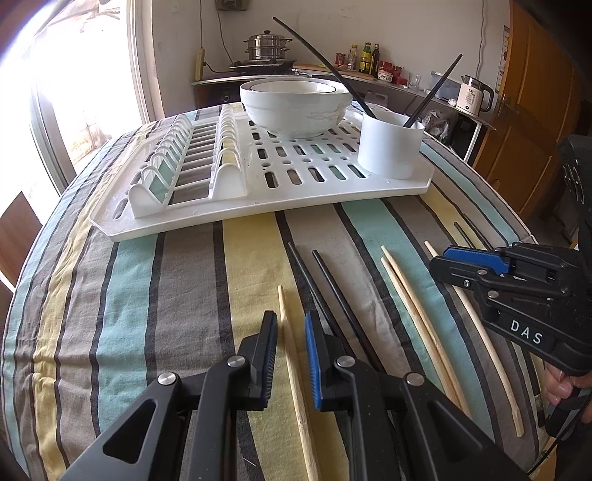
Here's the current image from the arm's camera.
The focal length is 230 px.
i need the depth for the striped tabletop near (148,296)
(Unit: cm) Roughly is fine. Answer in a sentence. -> That's 14 centimetres.
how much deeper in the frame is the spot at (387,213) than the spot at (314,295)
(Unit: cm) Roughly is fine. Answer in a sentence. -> It's 5 centimetres deeper.
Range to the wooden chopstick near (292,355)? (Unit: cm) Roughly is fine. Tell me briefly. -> Roughly 12 centimetres from the viewpoint.
